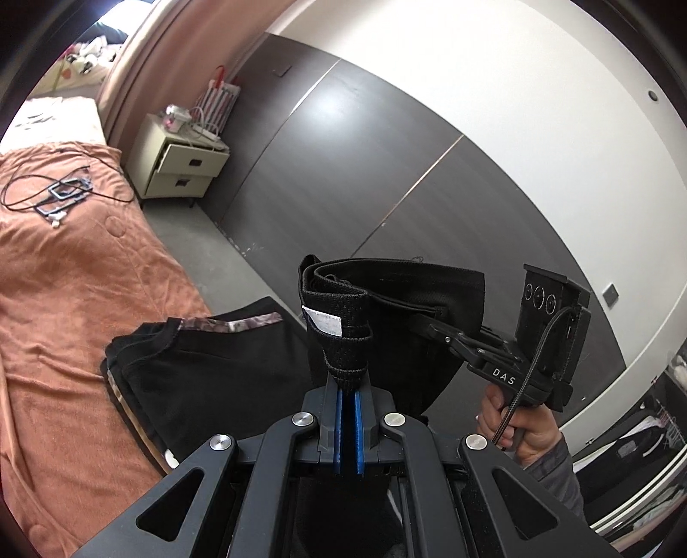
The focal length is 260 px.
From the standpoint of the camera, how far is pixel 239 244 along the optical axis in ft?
4.41

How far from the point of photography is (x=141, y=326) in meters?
0.24

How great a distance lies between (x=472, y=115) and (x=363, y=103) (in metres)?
0.49

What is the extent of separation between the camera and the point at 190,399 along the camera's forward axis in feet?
0.73

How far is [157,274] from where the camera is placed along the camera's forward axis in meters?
0.39

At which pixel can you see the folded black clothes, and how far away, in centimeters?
[206, 378], 25.7 centimeters

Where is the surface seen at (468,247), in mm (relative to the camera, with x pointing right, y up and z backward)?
(507, 209, -992)

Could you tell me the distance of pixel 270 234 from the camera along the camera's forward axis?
126.7 cm

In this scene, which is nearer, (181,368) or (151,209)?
(181,368)

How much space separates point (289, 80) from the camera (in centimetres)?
100.1

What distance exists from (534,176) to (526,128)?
0.22 meters

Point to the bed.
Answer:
(77, 301)

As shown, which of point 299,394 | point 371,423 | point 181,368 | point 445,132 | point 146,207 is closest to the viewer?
point 371,423

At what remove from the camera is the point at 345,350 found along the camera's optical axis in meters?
0.10

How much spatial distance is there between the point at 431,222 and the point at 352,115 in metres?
0.60

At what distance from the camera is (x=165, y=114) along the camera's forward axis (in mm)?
813

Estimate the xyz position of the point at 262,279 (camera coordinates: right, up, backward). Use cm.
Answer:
(-44.1, 9.8, -135.3)

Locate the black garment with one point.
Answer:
(412, 309)

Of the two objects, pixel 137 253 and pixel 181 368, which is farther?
pixel 137 253

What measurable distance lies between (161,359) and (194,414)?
0.07m
